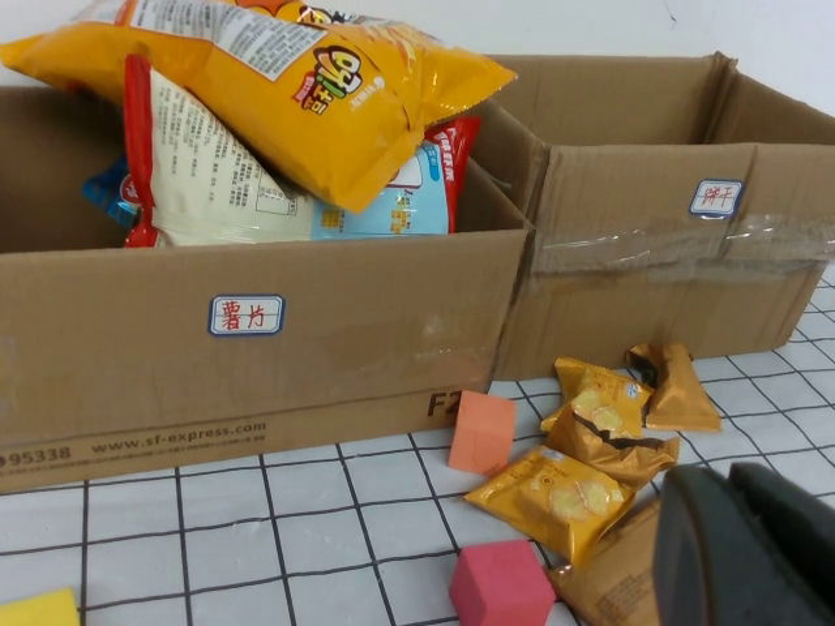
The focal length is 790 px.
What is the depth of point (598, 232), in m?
0.52
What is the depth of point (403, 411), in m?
0.52
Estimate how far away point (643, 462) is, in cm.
48.3
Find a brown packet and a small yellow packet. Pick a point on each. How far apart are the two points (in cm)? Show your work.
Brown packet: pixel (680, 404), depth ~ 57.3 cm
Small yellow packet: pixel (607, 398), depth ~ 54.4 cm
Offset in the image plane ~ 6.0 cm
Depth offset = 57.3 - 54.4 = 2.9 cm
Straight-line distance = sqrt(offset in the image plane**2 + depth offset**2) = sqrt(6.0**2 + 2.9**2) = 6.7 cm
